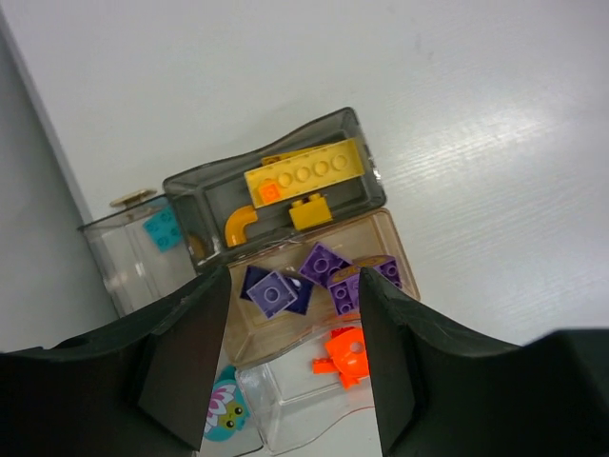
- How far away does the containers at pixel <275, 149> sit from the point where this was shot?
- around 30.8 cm
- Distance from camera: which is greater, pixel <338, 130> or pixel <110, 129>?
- pixel <110, 129>
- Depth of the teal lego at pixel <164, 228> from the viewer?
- around 33.7 cm
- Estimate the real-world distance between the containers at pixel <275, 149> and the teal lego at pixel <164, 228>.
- around 12.6 cm
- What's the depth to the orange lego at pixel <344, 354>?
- around 33.8 cm
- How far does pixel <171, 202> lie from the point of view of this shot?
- around 29.4 cm
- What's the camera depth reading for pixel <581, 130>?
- around 33.1 cm
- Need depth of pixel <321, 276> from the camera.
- around 33.0 cm
